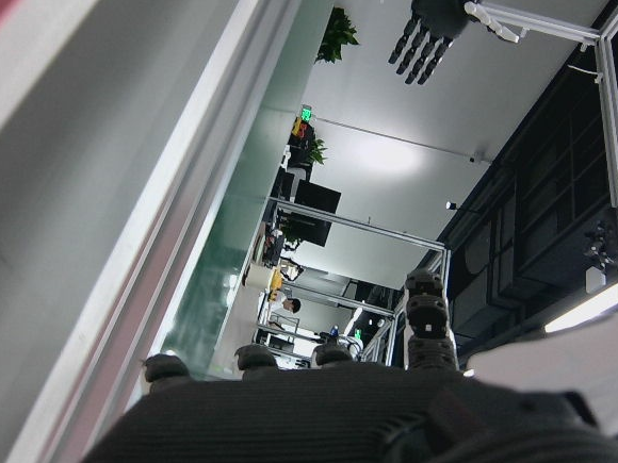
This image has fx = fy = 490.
less depth (the spot at pixel column 214, row 3 vs the spot at pixel column 240, row 53): the spot at pixel column 240, row 53
estimated depth of the spot at pixel column 314, row 433: 7.9 centimeters
closest between the spot at pixel column 563, row 362 and the spot at pixel column 525, row 21: the spot at pixel column 563, row 362
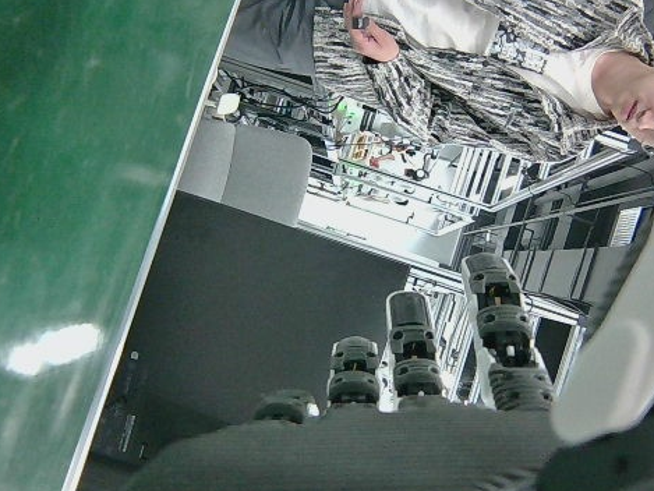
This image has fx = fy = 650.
less depth (the spot at pixel column 110, row 331 vs the spot at pixel column 145, row 423): the spot at pixel column 110, row 331
estimated depth of the spot at pixel column 432, row 370: 22.3 centimeters
closest between the spot at pixel column 207, row 42 and the spot at pixel column 580, row 367: the spot at pixel column 580, row 367
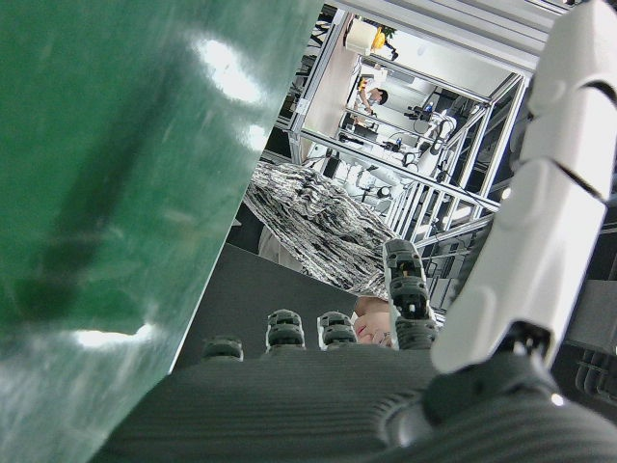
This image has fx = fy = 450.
less depth (the spot at pixel column 218, row 425 vs the spot at pixel column 166, row 177): the spot at pixel column 218, row 425
estimated depth of the spot at pixel column 576, row 81: 7.9 centimeters
closest between the spot at pixel column 281, row 413 and the spot at pixel column 346, row 293: the spot at pixel column 281, row 413
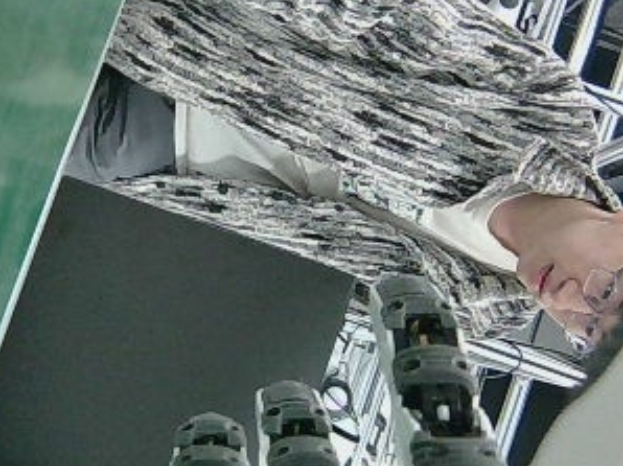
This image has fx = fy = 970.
less depth (the spot at pixel column 410, row 26 vs the spot at pixel column 147, row 320): the spot at pixel column 147, row 320
estimated depth of the spot at pixel column 389, row 153: 114.8 centimeters
closest between the spot at pixel column 9, row 86 and the spot at pixel column 446, row 32: the spot at pixel column 9, row 86
